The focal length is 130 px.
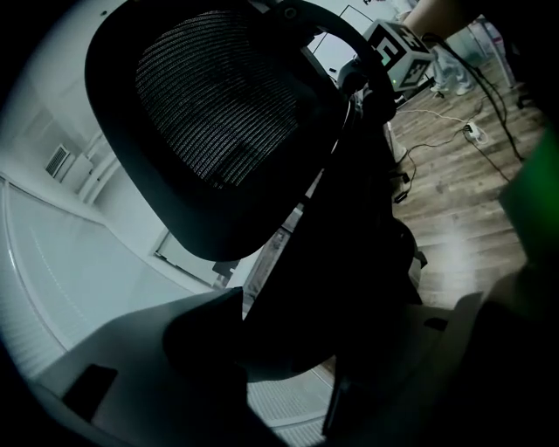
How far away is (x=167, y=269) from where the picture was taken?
1254mm

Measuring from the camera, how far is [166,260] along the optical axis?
1.413m

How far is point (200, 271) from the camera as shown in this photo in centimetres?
157.4

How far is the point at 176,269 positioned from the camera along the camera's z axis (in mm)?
1462

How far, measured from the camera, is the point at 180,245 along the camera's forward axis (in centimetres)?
152.4

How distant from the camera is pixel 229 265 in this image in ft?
5.148

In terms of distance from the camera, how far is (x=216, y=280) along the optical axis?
1754mm

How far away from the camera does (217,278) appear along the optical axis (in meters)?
1.766

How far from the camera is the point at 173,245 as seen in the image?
1.480 m
